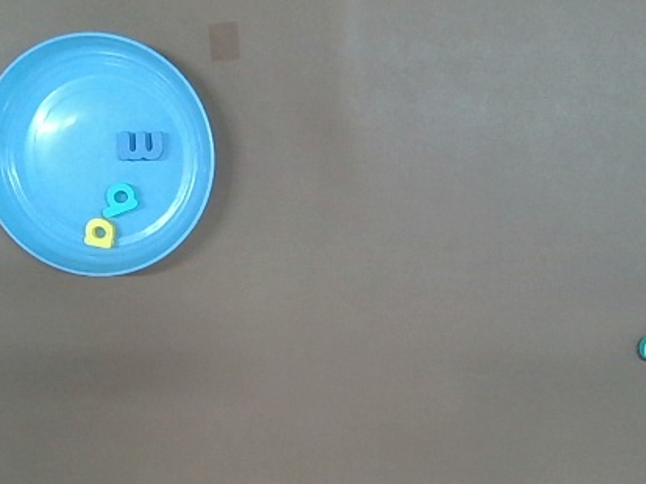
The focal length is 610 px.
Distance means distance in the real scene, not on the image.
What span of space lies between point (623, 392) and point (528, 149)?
0.241 m

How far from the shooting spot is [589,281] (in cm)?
55.8

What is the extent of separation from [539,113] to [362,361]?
0.260 metres

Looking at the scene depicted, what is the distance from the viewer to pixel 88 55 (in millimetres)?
487

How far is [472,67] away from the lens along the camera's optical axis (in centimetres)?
52.6

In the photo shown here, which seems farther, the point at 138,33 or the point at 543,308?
the point at 543,308

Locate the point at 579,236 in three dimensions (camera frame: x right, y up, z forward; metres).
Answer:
(0.221, 0.004, 0.552)

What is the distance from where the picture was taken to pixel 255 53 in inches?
20.02

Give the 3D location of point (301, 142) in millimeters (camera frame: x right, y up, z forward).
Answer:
(-19, 84, 521)

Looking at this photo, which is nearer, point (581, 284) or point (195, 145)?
point (195, 145)

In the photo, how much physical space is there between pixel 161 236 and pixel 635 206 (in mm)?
410

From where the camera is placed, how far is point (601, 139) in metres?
0.543

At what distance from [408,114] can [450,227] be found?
0.103 m

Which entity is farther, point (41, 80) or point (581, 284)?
point (581, 284)

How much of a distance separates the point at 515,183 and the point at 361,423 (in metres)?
0.253

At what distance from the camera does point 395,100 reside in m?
0.523

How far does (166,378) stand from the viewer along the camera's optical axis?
21.09 inches

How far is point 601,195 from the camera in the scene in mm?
549

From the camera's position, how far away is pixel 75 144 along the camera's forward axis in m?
0.500

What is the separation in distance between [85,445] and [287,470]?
192mm

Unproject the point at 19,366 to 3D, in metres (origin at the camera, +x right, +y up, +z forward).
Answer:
(-0.279, -0.114, 0.523)
